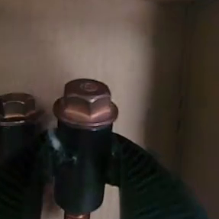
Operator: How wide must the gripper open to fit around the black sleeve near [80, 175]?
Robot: about 20 mm
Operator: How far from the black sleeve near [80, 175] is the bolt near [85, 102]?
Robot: about 27 mm
